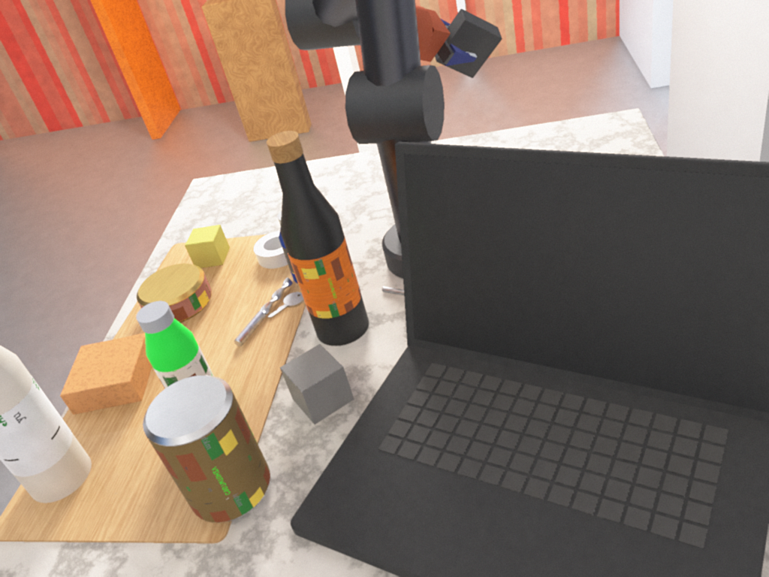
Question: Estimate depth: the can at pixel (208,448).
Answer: 0.542 m

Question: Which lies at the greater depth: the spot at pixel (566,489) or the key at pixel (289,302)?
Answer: the key at pixel (289,302)

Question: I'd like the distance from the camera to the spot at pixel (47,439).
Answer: 0.627 m

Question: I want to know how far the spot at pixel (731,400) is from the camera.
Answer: 0.563 m

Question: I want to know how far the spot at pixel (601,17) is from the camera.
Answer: 3.591 m

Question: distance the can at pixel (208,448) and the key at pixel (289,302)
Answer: 0.301 m

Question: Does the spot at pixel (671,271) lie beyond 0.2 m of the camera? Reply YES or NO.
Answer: YES

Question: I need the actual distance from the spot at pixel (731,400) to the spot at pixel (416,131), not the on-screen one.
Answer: 0.376 m

